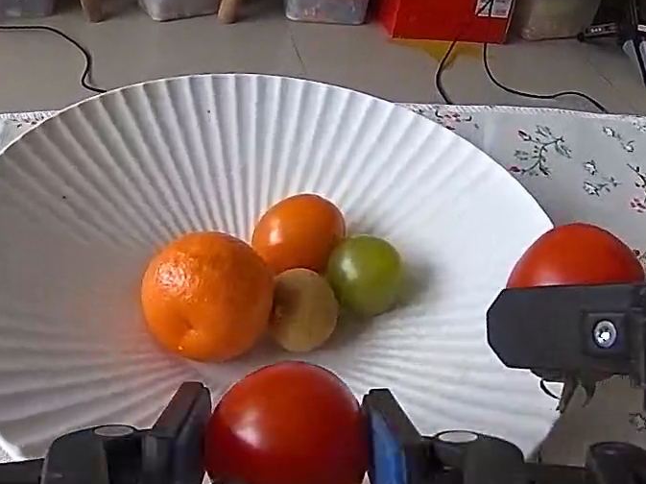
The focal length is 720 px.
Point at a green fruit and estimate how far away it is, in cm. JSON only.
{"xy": [365, 273], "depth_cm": 23.7}
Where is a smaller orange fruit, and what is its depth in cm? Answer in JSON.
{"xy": [299, 234], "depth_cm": 24.7}
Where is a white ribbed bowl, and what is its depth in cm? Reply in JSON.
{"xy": [115, 157], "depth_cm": 26.8}
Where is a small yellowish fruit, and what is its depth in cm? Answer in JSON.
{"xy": [304, 311], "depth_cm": 22.8}
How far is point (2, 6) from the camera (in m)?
1.06
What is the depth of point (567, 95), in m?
1.13
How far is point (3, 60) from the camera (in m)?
0.99
